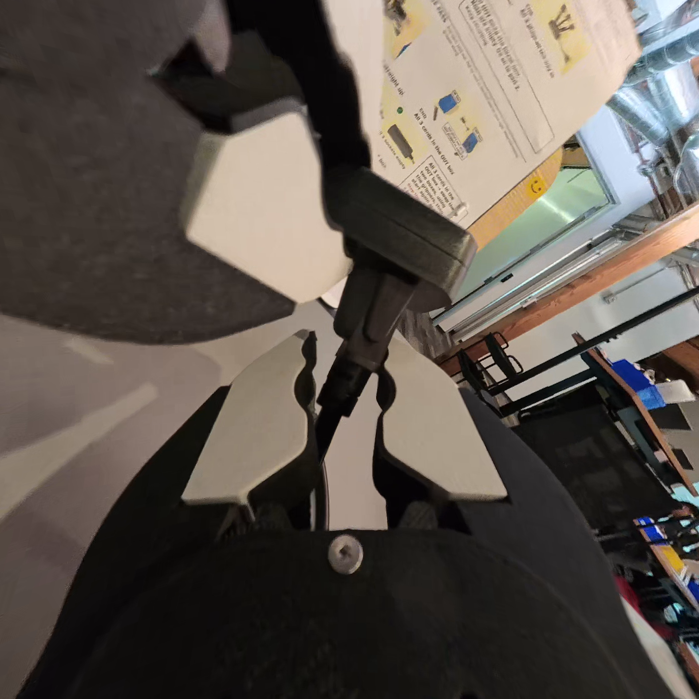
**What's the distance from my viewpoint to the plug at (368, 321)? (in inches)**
4.0 in

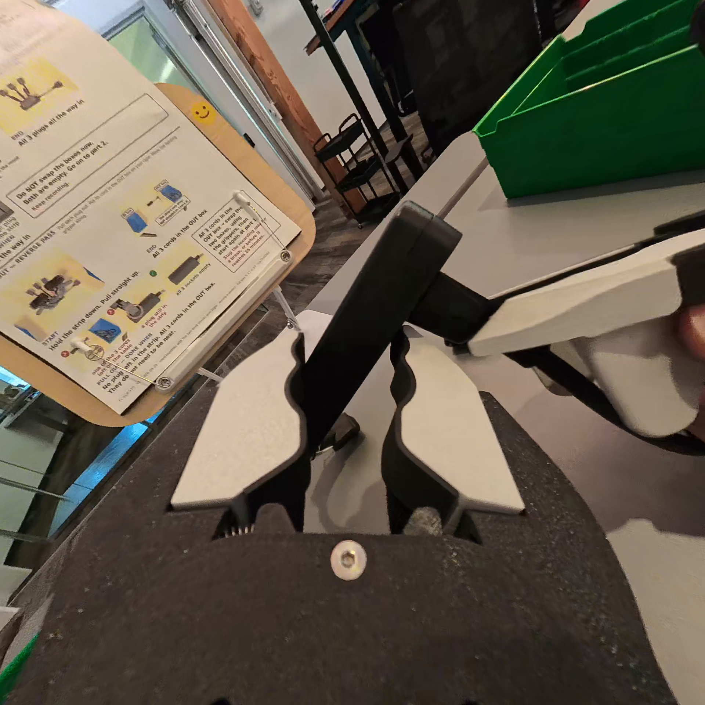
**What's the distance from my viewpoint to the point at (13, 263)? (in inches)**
11.0 in

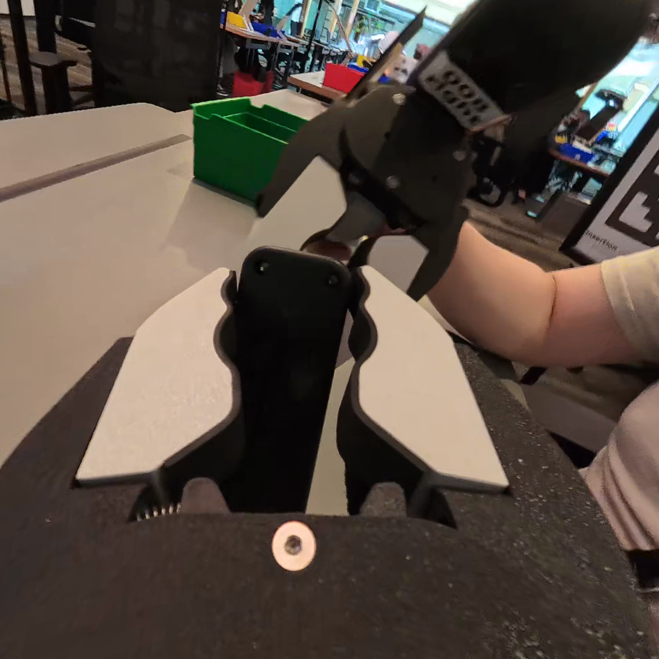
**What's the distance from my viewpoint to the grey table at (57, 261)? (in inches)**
11.7 in

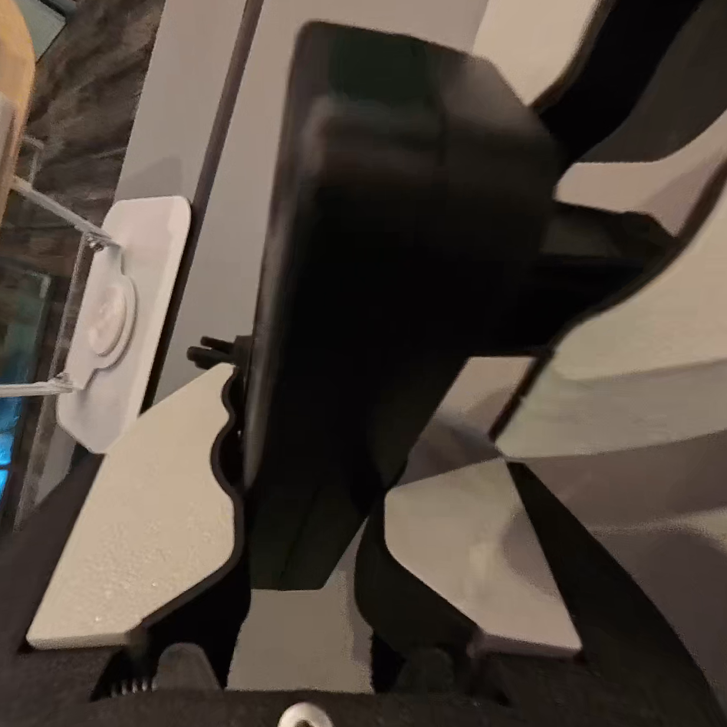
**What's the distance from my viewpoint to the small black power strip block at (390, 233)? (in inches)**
1.9 in

